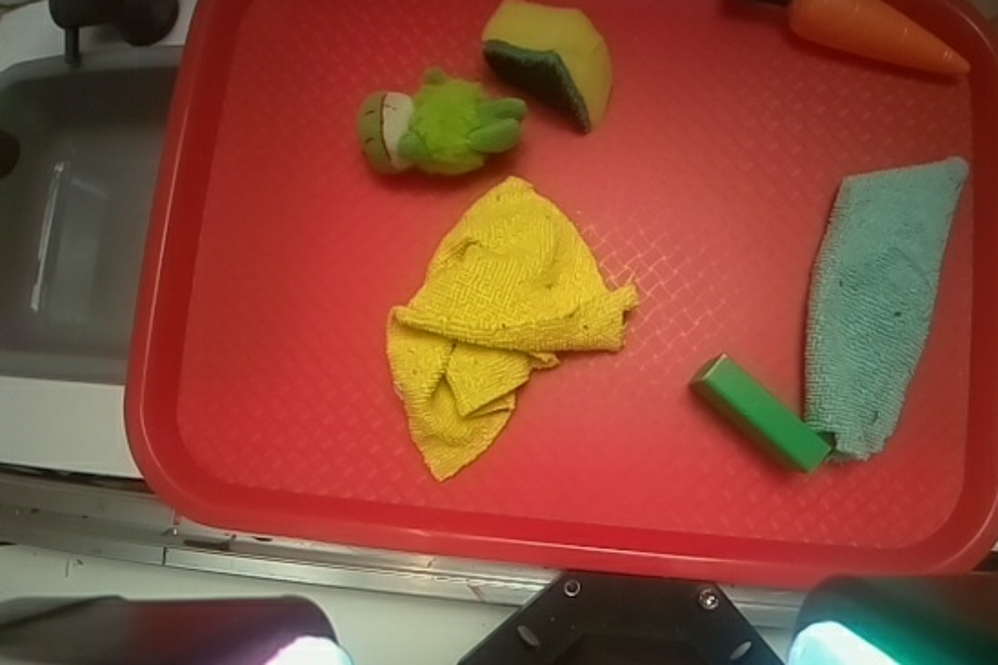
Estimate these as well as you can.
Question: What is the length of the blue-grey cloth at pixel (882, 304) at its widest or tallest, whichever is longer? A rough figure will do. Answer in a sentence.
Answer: At full length, the blue-grey cloth at pixel (882, 304) measures close to 140 mm.

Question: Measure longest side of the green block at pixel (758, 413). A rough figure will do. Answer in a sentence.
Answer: The physical length of the green block at pixel (758, 413) comes to roughly 64 mm.

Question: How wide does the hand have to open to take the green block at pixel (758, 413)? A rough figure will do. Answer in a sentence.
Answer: To fit around the green block at pixel (758, 413), the fingers should spread 19 mm.

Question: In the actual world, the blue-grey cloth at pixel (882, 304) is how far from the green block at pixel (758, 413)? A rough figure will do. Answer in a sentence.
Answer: The distance from the blue-grey cloth at pixel (882, 304) to the green block at pixel (758, 413) is 81 mm.

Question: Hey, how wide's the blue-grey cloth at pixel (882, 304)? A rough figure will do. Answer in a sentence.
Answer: The span of the blue-grey cloth at pixel (882, 304) from edge to edge is 56 mm.

